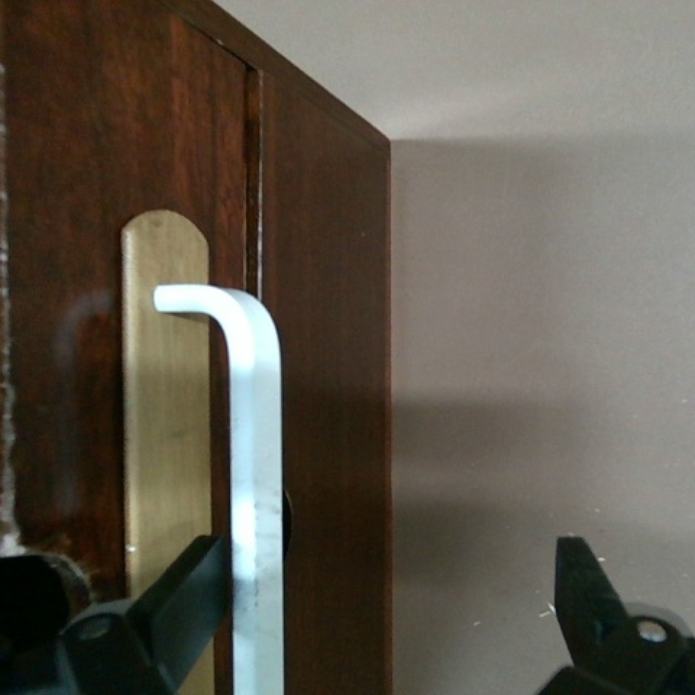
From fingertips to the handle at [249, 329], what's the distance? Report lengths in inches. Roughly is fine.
roughly 3 inches
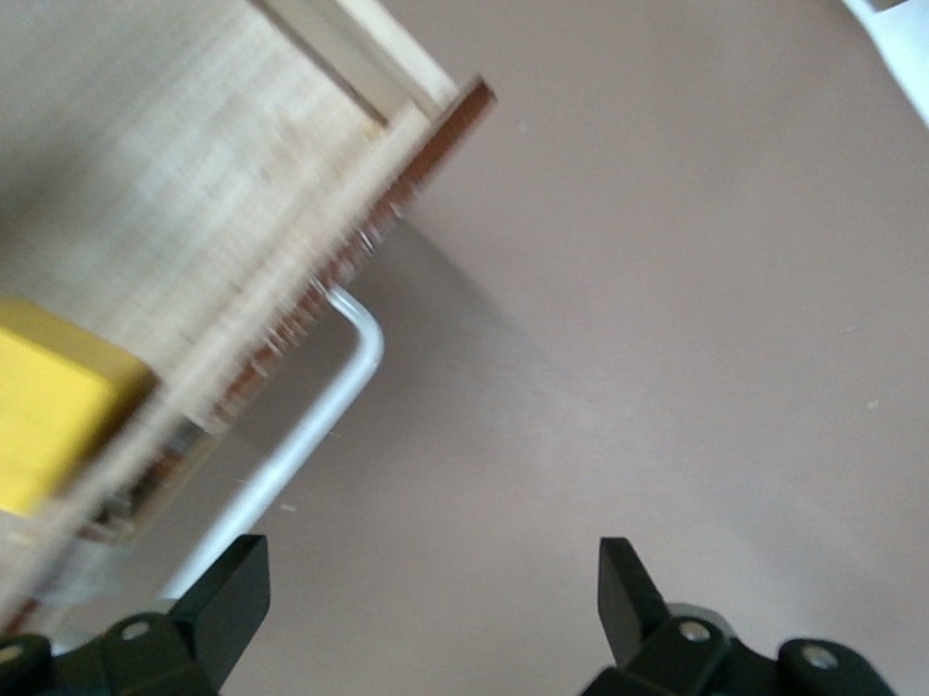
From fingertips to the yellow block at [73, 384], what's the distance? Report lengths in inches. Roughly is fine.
roughly 5 inches
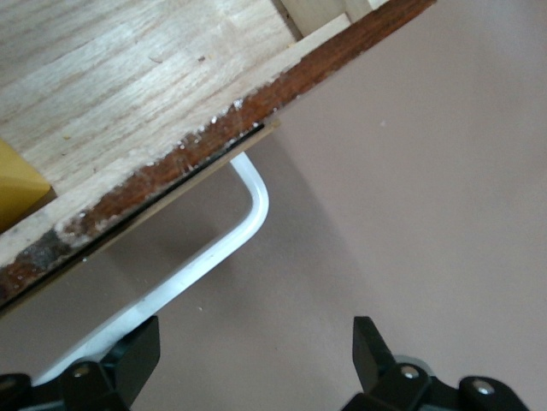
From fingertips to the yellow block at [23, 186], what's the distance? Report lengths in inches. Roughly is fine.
roughly 5 inches
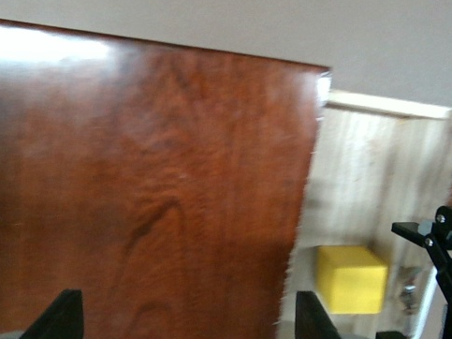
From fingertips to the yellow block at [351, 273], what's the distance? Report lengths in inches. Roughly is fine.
roughly 9 inches
